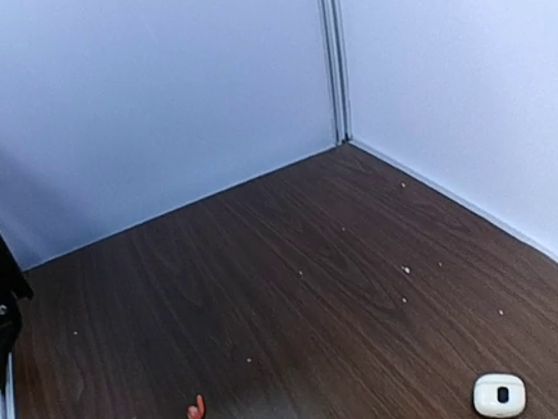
Would you say the spot at pixel [310, 290] sits under 47 inches away from the camera? Return a boolean. True
From this vantage point, how far off is the white case near [499, 397]? About 14.0 inches.
From the camera, how far is the red earbud near [197, 409]? About 16.1 inches.
Report the depth value at the spot at pixel [320, 104]. About 35.3 inches.
Which one is closer to the lens, the spot at pixel [470, 388] or the spot at pixel [55, 174], in this image? The spot at pixel [470, 388].
Any idea how far the red earbud near [197, 409] is from the white case near [499, 397]? About 11.9 inches.
In terms of distance to the camera, which is greater: the spot at pixel [196, 182] or the spot at pixel [26, 309]? The spot at pixel [196, 182].
